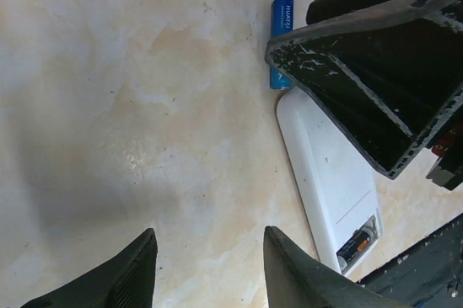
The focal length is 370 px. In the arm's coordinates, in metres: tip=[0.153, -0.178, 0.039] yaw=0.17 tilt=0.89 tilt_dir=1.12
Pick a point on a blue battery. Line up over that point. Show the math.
Blue battery: pixel (282, 7)
Where the gripper would land: (176, 220)
Offset right in the image ~ 0.054 m
Offset up in the image ~ 0.101 m
Image right, in the arm's axes = (cos(yaw), sin(yaw)) = (cos(0.17), sin(0.17)) = (0.986, 0.169)
Image up, in the arm's axes = (-sin(yaw), cos(yaw)) = (-0.169, 0.986)
Move = offset right * image right + offset up * image up = 0.054 * (0.986, 0.169) + 0.101 * (-0.169, 0.986) = (0.036, 0.109) m
Goal = tip + move = (0.153, -0.178) + (0.036, 0.109) = (0.189, -0.069) m
Length of the move = sqrt(0.036**2 + 0.109**2) = 0.115 m
Lined up to begin with (within 0.02 m)? 0.115 >= 0.02, so no
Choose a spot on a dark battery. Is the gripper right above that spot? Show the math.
Dark battery: pixel (354, 247)
Where the gripper would land: (176, 220)
Offset right in the image ~ 0.132 m
Offset up in the image ~ -0.038 m
Image right, in the arm's axes = (cos(yaw), sin(yaw)) = (cos(0.17), sin(0.17)) = (0.986, 0.169)
Image up, in the arm's axes = (-sin(yaw), cos(yaw)) = (-0.169, 0.986)
Move = offset right * image right + offset up * image up = 0.132 * (0.986, 0.169) + (-0.038) * (-0.169, 0.986) = (0.137, -0.015) m
Goal = tip + move = (0.153, -0.178) + (0.137, -0.015) = (0.290, -0.193) m
Length of the move = sqrt(0.137**2 + (-0.015)**2) = 0.138 m
Lined up (within 0.02 m)? 0.138 >= 0.02, so no
